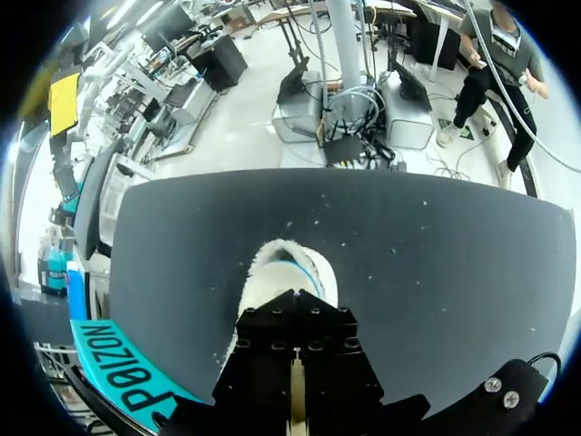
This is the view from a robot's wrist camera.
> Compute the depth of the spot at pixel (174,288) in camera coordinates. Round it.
About 24cm from the camera.
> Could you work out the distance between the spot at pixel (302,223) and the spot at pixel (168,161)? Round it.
191cm
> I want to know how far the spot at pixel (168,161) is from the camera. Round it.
Roughly 151cm from the viewpoint.
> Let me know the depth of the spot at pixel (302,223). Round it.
The depth is 21cm.
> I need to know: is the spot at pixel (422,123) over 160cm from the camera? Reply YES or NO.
NO
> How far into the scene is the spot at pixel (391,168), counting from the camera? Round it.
It's 81cm away.
